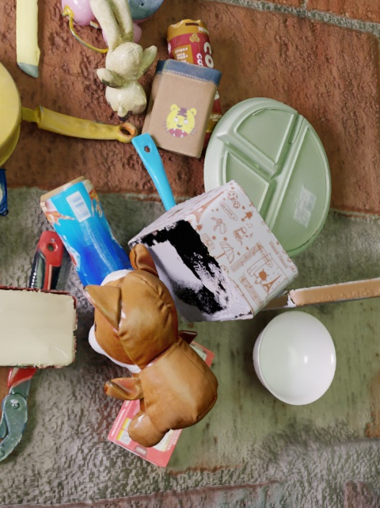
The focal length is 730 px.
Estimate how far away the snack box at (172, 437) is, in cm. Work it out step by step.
Edge pixels: (194, 340), (140, 457)
Actual size ~ 15.7 cm
Size in pixels = sqrt((194 - 140)**2 + (457 - 340)**2) = 129 px
Distance = focal length * actual size / size in pixels = 730 * 15.7 / 129 = 88.8 cm
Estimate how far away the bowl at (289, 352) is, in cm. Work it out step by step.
Edge pixels: (294, 310), (294, 405)
Actual size ~ 12.4 cm
Size in pixels = 405 - 310 = 95 px
Distance = focal length * actual size / size in pixels = 730 * 12.4 / 95 = 95.3 cm
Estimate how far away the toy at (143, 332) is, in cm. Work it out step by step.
Edge pixels: (105, 281), (183, 428)
Actual size ~ 18.5 cm
Size in pixels = sqrt((183 - 105)**2 + (428 - 281)**2) = 166 px
Distance = focal length * actual size / size in pixels = 730 * 18.5 / 166 = 81.4 cm
